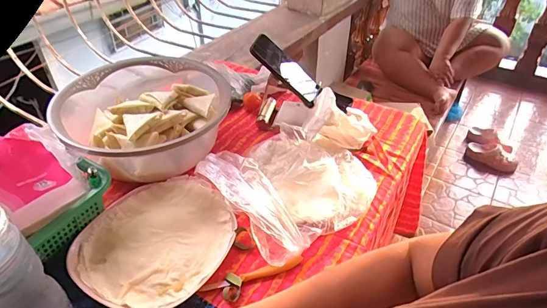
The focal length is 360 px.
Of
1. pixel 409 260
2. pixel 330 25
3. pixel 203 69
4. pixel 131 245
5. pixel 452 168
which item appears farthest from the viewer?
pixel 452 168

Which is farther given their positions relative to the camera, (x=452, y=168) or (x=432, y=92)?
(x=452, y=168)

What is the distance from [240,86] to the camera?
83.7 cm

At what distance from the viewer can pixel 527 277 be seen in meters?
0.208

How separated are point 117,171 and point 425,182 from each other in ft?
5.283

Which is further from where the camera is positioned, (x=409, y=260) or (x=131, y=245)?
(x=131, y=245)

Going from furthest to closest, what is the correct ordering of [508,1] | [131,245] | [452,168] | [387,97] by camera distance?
[508,1], [452,168], [387,97], [131,245]

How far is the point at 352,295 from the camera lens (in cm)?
37.0

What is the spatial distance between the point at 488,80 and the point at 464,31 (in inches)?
33.96

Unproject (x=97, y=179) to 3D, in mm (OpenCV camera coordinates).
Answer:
(-258, 38, 528)

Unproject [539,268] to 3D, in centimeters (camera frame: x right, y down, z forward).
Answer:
(15.2, 6.5, 20.5)

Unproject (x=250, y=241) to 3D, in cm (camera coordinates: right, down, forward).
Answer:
(-3.4, 13.3, 54.4)

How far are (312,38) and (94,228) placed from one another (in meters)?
1.085

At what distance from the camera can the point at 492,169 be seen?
6.190ft

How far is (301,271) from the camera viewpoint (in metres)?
0.504

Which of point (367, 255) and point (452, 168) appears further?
point (452, 168)

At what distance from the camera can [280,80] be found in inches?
26.67

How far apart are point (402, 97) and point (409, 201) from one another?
0.979 meters

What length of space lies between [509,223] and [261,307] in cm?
24.3

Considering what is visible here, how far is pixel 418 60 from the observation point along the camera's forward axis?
1.802m

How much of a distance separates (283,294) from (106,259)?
28.8cm

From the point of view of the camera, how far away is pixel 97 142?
0.618 meters

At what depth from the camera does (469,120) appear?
87.00 inches
